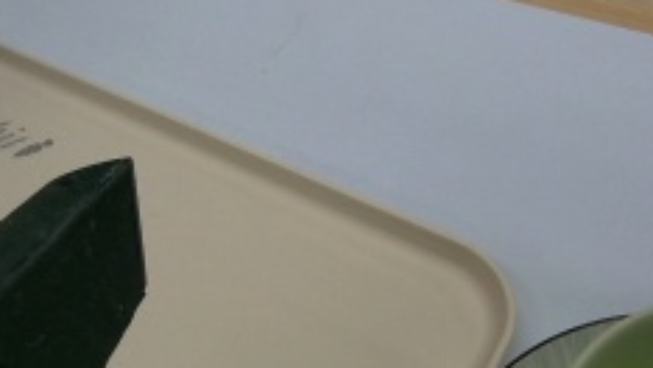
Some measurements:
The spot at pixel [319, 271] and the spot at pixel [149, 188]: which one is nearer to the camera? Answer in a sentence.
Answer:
Out of the spot at pixel [319, 271] and the spot at pixel [149, 188], closest to the camera is the spot at pixel [319, 271].
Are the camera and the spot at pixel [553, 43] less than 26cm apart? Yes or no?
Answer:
No
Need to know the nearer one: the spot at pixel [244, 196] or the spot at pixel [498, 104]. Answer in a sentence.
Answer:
Measured from the camera, the closer of the spot at pixel [244, 196] and the spot at pixel [498, 104] is the spot at pixel [244, 196].
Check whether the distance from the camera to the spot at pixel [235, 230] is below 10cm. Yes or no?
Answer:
No
